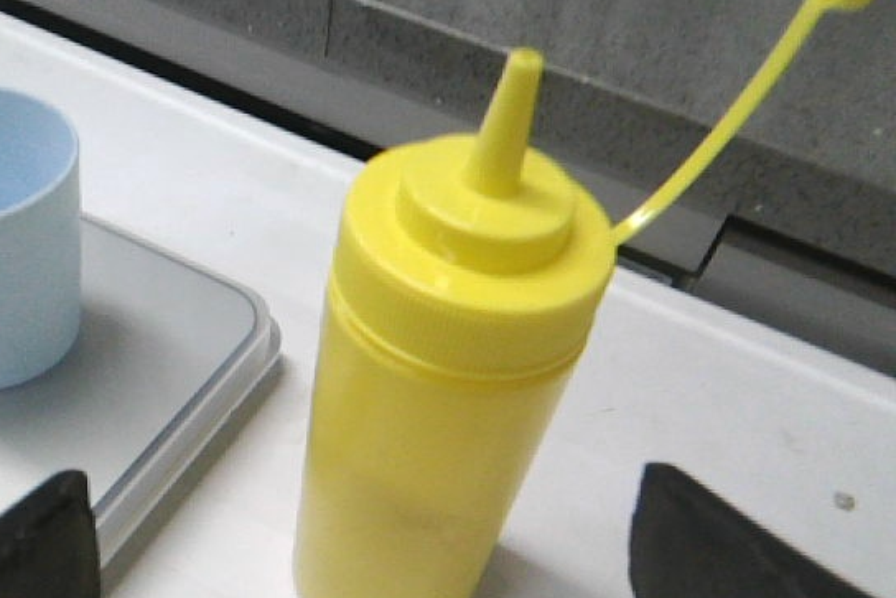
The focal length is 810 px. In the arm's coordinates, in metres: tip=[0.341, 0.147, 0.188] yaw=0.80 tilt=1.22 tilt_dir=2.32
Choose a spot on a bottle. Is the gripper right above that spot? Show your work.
Bottle: pixel (473, 261)
Going straight down, the gripper lands: below the image
Gap right in the image ≈ 0.019 m
Gap up in the image ≈ 0.061 m
Image right, in the arm's axes = (cos(yaw), sin(yaw)) = (cos(0.80), sin(0.80)) = (0.697, 0.717)
Image up, in the arm's axes = (-sin(yaw), cos(yaw)) = (-0.717, 0.697)
Move = gap right * image right + gap up * image up = 0.019 * (0.697, 0.717) + 0.061 * (-0.717, 0.697) = (-0.030, 0.056) m
Target = tip + move = (0.341, 0.147) + (-0.030, 0.056) = (0.311, 0.203) m
Distance to move = sqrt((-0.030)^2 + 0.056^2) = 0.064 m
Lined up (within 0.02 m)? 0.064 >= 0.02, so no
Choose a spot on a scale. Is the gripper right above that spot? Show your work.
Scale: pixel (177, 343)
Going straight down, the gripper lands: below the image
Gap right in the image ≈ -0.061 m
Gap up in the image ≈ 0.156 m
Image right, in the arm's axes = (cos(yaw), sin(yaw)) = (cos(0.80), sin(0.80)) = (0.697, 0.717)
Image up, in the arm's axes = (-sin(yaw), cos(yaw)) = (-0.717, 0.697)
Move = gap right * image right + gap up * image up = -0.061 * (0.697, 0.717) + 0.156 * (-0.717, 0.697) = (-0.154, 0.065) m
Target = tip + move = (0.341, 0.147) + (-0.154, 0.065) = (0.187, 0.212) m
Distance to move = sqrt((-0.154)^2 + 0.065^2) = 0.167 m
Lined up (within 0.02 m)? 0.167 >= 0.02, so no
